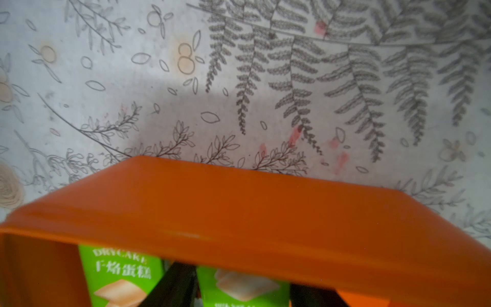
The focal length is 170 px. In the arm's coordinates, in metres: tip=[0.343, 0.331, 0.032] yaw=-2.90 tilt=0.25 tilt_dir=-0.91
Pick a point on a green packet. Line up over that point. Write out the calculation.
Green packet: pixel (229, 295)
Spot straight below the gripper: (244, 251)
Error right in the picture ≈ -0.003 m
Error up in the picture ≈ 0.000 m
Picture right, in the arm's axes = (cos(yaw), sin(yaw)) = (cos(-2.90), sin(-2.90)) = (-0.971, -0.239)
Picture up, in the arm's axes = (-sin(yaw), cos(yaw)) = (0.239, -0.971)
Move = error right * picture right + error up * picture up = -0.003 * (-0.971, -0.239) + 0.000 * (0.239, -0.971) = (0.003, 0.001) m
New position = tip + move = (0.343, 0.331) + (0.003, 0.001) = (0.346, 0.332) m
Length of the move = sqrt(0.003^2 + 0.001^2) = 0.003 m
Lined up to begin with (within 0.02 m)? 0.003 < 0.02, so yes
